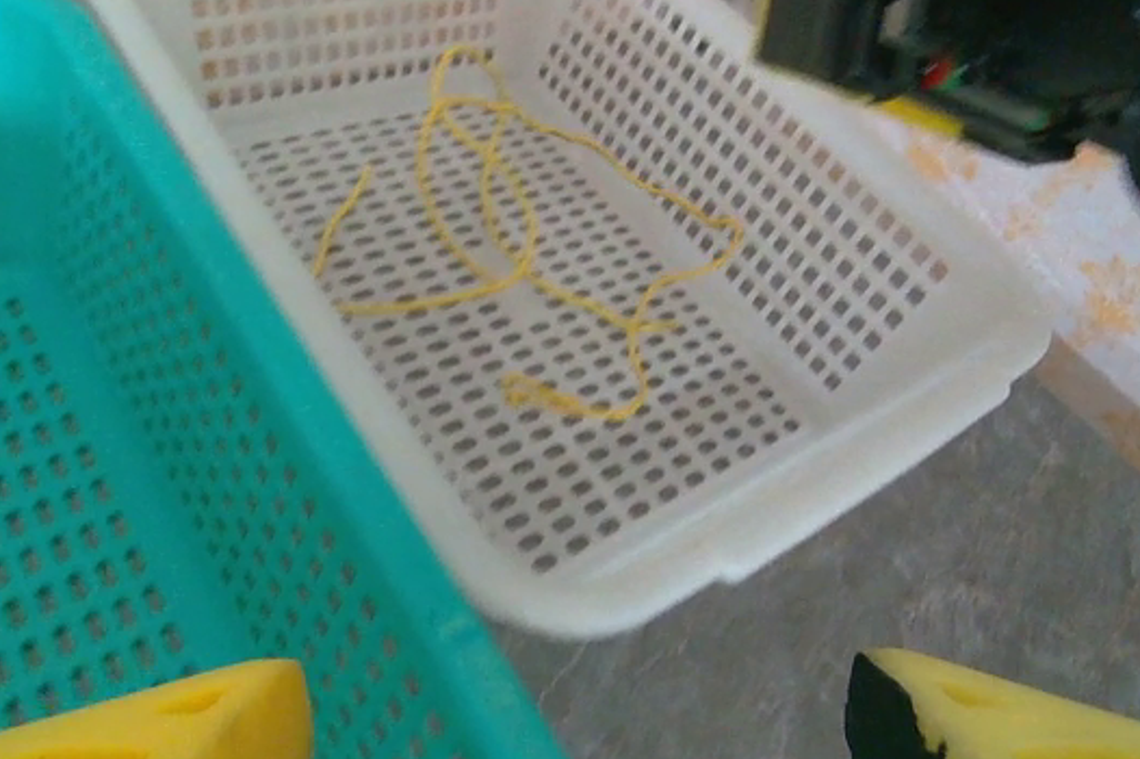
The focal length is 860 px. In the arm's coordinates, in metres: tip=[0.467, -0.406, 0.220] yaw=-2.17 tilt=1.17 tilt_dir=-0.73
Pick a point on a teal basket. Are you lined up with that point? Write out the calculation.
Teal basket: at (133, 497)
Spot straight below the gripper: below the picture
Gap right in the picture ≈ -0.102 m
Gap up in the picture ≈ 0.123 m
Picture right, in the arm's axes = (cos(yaw), sin(yaw)) = (cos(-2.17), sin(-2.17)) = (-0.564, -0.826)
Picture up, in the arm's axes = (-sin(yaw), cos(yaw)) = (0.826, -0.564)
Move = gap right * picture right + gap up * picture up = -0.102 * (-0.564, -0.826) + 0.123 * (0.826, -0.564) = (0.159, 0.015) m
Goal = tip + move = (0.467, -0.406) + (0.159, 0.015) = (0.626, -0.391) m
Length of the move = sqrt(0.159^2 + 0.015^2) = 0.160 m
Lined up (within 0.02 m)? 0.160 >= 0.02, so no
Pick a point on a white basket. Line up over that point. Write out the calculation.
White basket: at (282, 9)
Spot straight below the gripper: below the picture
Gap right in the picture ≈ -0.103 m
Gap up in the picture ≈ 0.352 m
Picture right, in the arm's axes = (cos(yaw), sin(yaw)) = (cos(-2.17), sin(-2.17)) = (-0.564, -0.826)
Picture up, in the arm's axes = (-sin(yaw), cos(yaw)) = (0.826, -0.564)
Move = gap right * picture right + gap up * picture up = -0.103 * (-0.564, -0.826) + 0.352 * (0.826, -0.564) = (0.349, -0.113) m
Goal = tip + move = (0.467, -0.406) + (0.349, -0.113) = (0.816, -0.519) m
Length of the move = sqrt(0.349^2 + (-0.113)^2) = 0.367 m
Lined up before moving (within 0.02 m)? 0.367 >= 0.02, so no
